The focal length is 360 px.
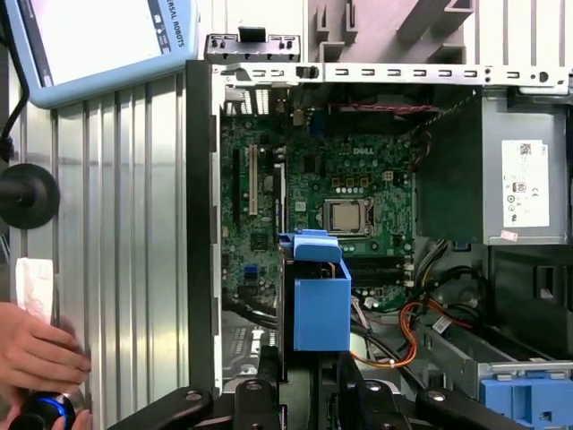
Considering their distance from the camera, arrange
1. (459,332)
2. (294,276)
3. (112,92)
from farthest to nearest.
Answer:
1. (112,92)
2. (459,332)
3. (294,276)

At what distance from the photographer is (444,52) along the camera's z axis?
0.433m

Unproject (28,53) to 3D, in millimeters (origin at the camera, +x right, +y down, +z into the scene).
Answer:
(-307, -197, 416)

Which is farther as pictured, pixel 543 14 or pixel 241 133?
pixel 543 14

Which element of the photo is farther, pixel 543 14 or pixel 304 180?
pixel 543 14

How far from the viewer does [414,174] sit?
0.459m

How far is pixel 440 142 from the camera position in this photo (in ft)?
1.295

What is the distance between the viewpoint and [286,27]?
46.2cm

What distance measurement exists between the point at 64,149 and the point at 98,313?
0.216 metres

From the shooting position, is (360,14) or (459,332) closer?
(459,332)

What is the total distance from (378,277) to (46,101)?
461 millimetres

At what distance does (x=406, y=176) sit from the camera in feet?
1.478

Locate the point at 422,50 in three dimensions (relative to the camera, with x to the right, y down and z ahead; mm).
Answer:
(179, -223, 464)

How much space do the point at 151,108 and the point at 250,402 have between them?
439 millimetres

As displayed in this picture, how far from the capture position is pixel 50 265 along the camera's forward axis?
44.9 centimetres

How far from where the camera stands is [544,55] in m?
0.479

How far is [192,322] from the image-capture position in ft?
0.942

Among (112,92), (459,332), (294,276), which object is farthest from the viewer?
(112,92)

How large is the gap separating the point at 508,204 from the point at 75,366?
519mm

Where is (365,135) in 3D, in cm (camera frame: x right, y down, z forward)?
(10.0, -10.6, 44.9)

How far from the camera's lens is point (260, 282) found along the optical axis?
0.433 m

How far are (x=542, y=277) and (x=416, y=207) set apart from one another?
16.7cm

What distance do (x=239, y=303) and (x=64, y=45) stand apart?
0.375 metres
